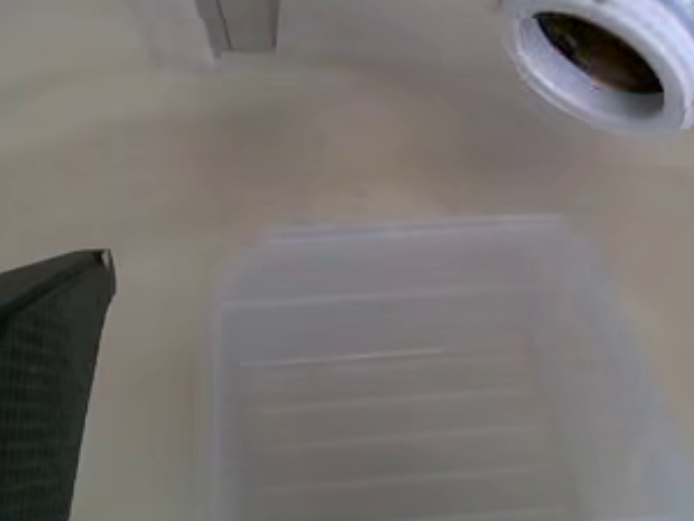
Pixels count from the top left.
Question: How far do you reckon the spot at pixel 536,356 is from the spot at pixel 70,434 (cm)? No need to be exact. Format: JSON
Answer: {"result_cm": 21}

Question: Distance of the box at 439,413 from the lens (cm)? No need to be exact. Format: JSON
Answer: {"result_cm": 26}

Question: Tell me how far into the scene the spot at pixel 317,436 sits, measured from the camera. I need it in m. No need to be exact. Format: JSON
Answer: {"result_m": 0.26}

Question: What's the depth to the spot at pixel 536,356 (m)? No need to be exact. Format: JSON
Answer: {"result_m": 0.28}

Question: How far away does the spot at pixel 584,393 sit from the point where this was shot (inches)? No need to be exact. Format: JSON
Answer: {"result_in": 10}

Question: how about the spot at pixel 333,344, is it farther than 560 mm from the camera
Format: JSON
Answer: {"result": false}

